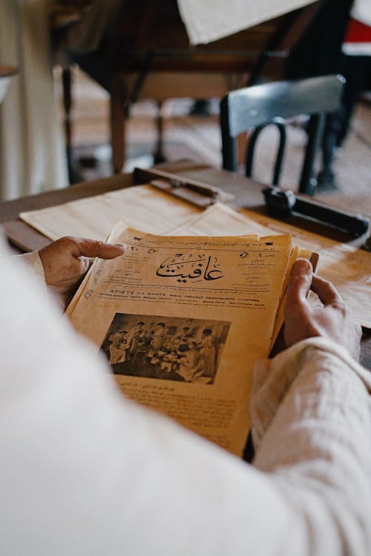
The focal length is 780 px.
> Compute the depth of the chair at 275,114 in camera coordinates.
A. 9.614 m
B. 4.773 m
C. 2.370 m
C.
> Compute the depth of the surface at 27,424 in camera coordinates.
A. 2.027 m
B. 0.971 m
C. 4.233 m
B.
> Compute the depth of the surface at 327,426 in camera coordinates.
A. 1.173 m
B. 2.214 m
A.
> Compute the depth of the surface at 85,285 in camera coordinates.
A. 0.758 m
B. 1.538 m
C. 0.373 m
B.
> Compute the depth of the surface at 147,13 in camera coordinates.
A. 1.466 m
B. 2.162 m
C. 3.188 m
C.
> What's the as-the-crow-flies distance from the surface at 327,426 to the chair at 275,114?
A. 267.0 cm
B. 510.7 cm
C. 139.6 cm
C.
